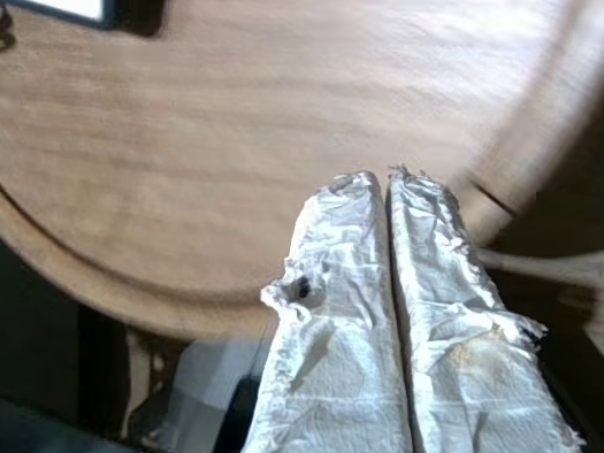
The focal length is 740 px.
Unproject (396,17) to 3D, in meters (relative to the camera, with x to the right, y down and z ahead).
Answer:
(0.036, -0.080, 0.285)

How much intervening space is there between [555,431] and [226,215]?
27.1 centimetres

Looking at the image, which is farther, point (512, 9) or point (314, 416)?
point (512, 9)

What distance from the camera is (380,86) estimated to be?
29.4cm

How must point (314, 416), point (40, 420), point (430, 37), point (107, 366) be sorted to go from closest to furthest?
point (314, 416)
point (430, 37)
point (40, 420)
point (107, 366)

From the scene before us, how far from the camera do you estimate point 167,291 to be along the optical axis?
1.214 ft

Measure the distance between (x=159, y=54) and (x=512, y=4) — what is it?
160mm

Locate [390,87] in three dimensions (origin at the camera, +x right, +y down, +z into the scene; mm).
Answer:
(35, -54, 292)

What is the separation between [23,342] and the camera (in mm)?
995

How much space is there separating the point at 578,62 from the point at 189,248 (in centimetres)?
19.7

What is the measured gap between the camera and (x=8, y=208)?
41.1cm

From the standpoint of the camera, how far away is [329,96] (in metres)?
0.305

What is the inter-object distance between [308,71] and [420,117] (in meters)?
0.052

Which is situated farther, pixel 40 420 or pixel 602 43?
pixel 40 420

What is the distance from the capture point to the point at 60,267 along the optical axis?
399 mm

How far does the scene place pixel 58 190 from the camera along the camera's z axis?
0.391 metres

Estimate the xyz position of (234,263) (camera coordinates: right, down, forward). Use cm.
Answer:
(-3.1, 1.7, 34.5)

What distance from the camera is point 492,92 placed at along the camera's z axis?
0.273 metres

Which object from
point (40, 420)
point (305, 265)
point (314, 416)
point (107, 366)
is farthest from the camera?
point (107, 366)

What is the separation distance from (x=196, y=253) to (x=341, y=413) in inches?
11.03

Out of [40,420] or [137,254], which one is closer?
[137,254]

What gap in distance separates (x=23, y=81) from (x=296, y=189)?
6.50 inches

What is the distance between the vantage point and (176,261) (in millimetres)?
364
